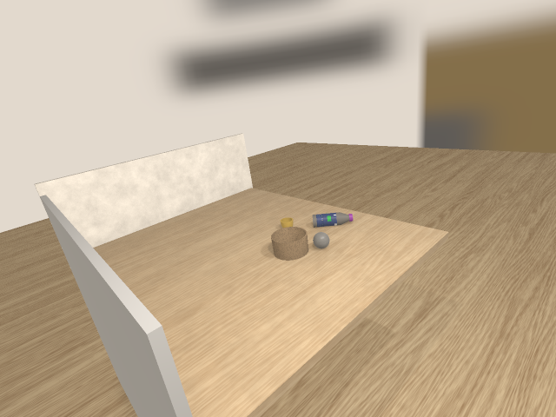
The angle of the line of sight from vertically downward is 69 degrees.
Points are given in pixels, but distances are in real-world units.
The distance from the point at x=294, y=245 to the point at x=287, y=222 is 226 millimetres.
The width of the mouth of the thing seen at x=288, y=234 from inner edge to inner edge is 115 millimetres.
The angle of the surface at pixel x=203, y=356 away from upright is 90 degrees.
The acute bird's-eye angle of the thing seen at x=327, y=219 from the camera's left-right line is 4 degrees.
